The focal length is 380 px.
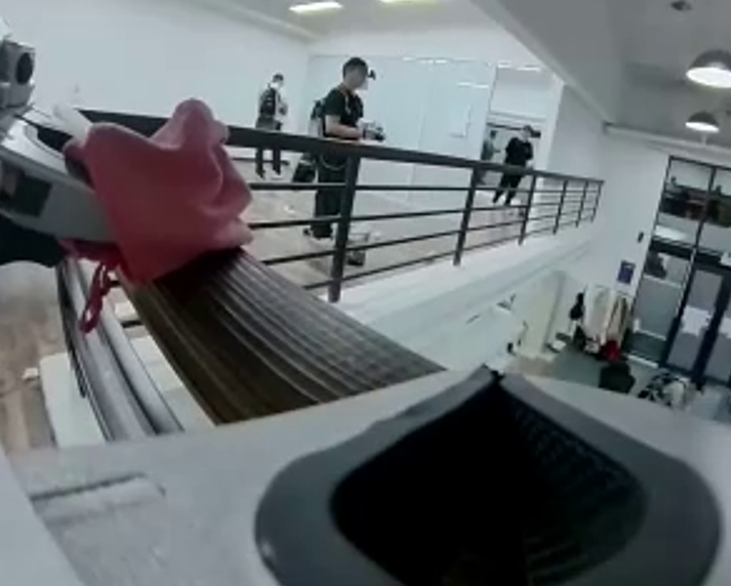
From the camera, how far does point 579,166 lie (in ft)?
16.301

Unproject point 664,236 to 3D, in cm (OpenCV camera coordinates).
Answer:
(558.8, -81.6, 562.7)

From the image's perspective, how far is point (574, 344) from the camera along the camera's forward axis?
7101 millimetres

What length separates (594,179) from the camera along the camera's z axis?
556.2cm

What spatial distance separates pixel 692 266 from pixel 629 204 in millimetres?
1799

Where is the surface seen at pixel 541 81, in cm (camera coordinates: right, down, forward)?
(298.7, -373.0, 544.7)

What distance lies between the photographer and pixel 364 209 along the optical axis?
512.0cm

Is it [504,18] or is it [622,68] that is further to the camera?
[622,68]

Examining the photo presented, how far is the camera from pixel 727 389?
541.6 cm

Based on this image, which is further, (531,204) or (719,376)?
(719,376)

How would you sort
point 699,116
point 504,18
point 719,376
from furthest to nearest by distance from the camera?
point 719,376 → point 699,116 → point 504,18

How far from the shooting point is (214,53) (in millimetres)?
5843

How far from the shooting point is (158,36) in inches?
205.04

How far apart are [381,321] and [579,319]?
6.356 metres

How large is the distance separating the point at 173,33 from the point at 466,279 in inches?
242.01

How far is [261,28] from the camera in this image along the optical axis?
601.9 cm

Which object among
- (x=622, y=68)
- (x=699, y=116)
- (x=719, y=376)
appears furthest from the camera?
(x=719, y=376)

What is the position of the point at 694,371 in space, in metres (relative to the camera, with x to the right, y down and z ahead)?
(6.295, 2.031, 5.828)

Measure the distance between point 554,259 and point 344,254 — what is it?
3195mm

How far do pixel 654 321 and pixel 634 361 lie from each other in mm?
957

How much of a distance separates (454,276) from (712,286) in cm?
623.0

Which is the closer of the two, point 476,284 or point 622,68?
point 476,284

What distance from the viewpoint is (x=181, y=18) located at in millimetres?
5215
